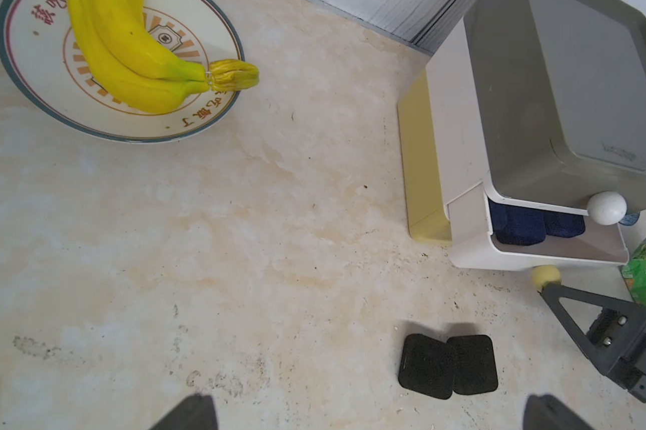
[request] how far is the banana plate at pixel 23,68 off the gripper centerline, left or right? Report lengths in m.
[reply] Probably 0.287 m to the left.
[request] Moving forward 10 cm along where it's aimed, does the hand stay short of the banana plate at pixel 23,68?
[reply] yep
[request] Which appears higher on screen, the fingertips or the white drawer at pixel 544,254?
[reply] The white drawer at pixel 544,254 is higher in the shot.
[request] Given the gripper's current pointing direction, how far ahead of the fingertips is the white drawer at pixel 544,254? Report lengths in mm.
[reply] 225 mm from the fingertips.
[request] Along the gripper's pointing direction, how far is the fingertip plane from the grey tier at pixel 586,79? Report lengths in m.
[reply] 0.237 m forward.
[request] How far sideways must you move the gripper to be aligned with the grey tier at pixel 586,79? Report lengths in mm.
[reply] Just about 192 mm to the right.
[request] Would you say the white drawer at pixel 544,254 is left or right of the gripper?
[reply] Going by the photo, right.
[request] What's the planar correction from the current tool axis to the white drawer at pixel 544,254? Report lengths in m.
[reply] The gripper should go 0.189 m to the right and 0.103 m down.
